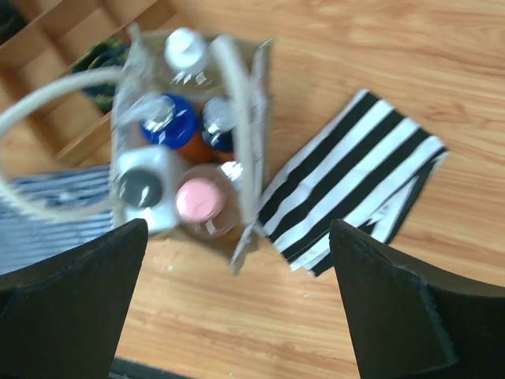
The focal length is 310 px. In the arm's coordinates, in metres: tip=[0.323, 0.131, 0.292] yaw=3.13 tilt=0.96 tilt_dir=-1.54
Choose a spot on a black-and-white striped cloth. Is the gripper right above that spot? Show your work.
Black-and-white striped cloth: pixel (361, 173)
Spot straight below the gripper: (250, 222)
Error right in the picture ≈ 0.137 m
Error up in the picture ≈ 0.062 m
Picture right, in the arm's axes = (cos(yaw), sin(yaw)) = (cos(3.13), sin(3.13)) = (-1.000, 0.012)
Picture up, in the arm's axes = (-sin(yaw), cos(yaw)) = (-0.012, -1.000)
Move = error right · picture right + error up · picture up = 0.137 · (-1.000, 0.012) + 0.062 · (-0.012, -1.000) = (-0.138, -0.060) m
New position = tip + move = (0.323, 0.131) + (-0.138, -0.060) = (0.185, 0.071) m
Length of the move = √((-0.138)² + (-0.060)²) = 0.150 m
Lined up (within 0.02 m)? 0.150 ≥ 0.02, so no
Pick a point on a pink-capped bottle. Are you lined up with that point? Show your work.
Pink-capped bottle: pixel (206, 197)
Spot straight below the gripper: (250, 222)
Error right in the picture ≈ -0.029 m
Error up in the picture ≈ 0.019 m
Picture right, in the arm's axes = (cos(yaw), sin(yaw)) = (cos(3.13), sin(3.13)) = (-1.000, 0.012)
Picture up, in the arm's axes = (-sin(yaw), cos(yaw)) = (-0.012, -1.000)
Move = error right · picture right + error up · picture up = -0.029 · (-1.000, 0.012) + 0.019 · (-0.012, -1.000) = (0.029, -0.019) m
New position = tip + move = (0.323, 0.131) + (0.029, -0.019) = (0.352, 0.112) m
Length of the move = √(0.029² + (-0.019)²) = 0.035 m
Lined up (within 0.02 m)? 0.035 ≥ 0.02, so no
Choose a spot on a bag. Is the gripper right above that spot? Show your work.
Bag: pixel (253, 65)
Spot straight below the gripper: (250, 222)
Error right in the picture ≈ 0.001 m
Error up in the picture ≈ 0.147 m
Picture right, in the arm's axes = (cos(yaw), sin(yaw)) = (cos(3.13), sin(3.13)) = (-1.000, 0.012)
Picture up, in the arm's axes = (-sin(yaw), cos(yaw)) = (-0.012, -1.000)
Move = error right · picture right + error up · picture up = 0.001 · (-1.000, 0.012) + 0.147 · (-0.012, -1.000) = (-0.003, -0.147) m
New position = tip + move = (0.323, 0.131) + (-0.003, -0.147) = (0.320, -0.016) m
Length of the move = √((-0.003)² + (-0.147)²) = 0.147 m
Lined up (within 0.02 m)? 0.147 ≥ 0.02, so no
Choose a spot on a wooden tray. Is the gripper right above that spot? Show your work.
Wooden tray: pixel (71, 128)
Spot straight below the gripper: (250, 222)
Error right in the picture ≈ -0.275 m
Error up in the picture ≈ 0.132 m
Picture right, in the arm's axes = (cos(yaw), sin(yaw)) = (cos(3.13), sin(3.13)) = (-1.000, 0.012)
Picture up, in the arm's axes = (-sin(yaw), cos(yaw)) = (-0.012, -1.000)
Move = error right · picture right + error up · picture up = -0.275 · (-1.000, 0.012) + 0.132 · (-0.012, -1.000) = (0.273, -0.135) m
New position = tip + move = (0.323, 0.131) + (0.273, -0.135) = (0.596, -0.004) m
Length of the move = √(0.273² + (-0.135)²) = 0.305 m
Lined up (within 0.02 m)? 0.305 ≥ 0.02, so no
